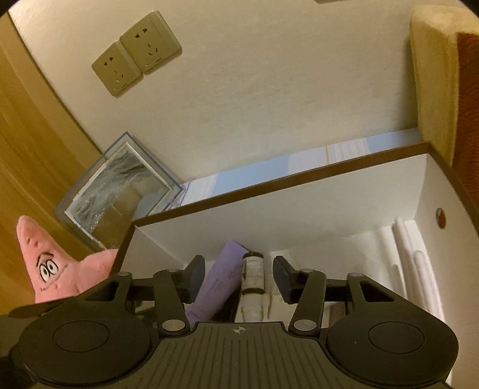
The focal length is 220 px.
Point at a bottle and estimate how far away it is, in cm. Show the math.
Position in the image: (252, 273)
Edges: (241, 287), (264, 287)
Size in the image = 264 − 241 = 23 px
Physical size ≈ 2.3 cm
Distance from the camera = focal length × physical size / size in the image = 220 × 2.3 / 23 = 22.0 cm
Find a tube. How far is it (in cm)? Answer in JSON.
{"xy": [221, 281], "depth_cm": 23.6}
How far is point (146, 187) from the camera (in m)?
0.414
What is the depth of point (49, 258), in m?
0.248
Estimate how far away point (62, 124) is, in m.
0.345
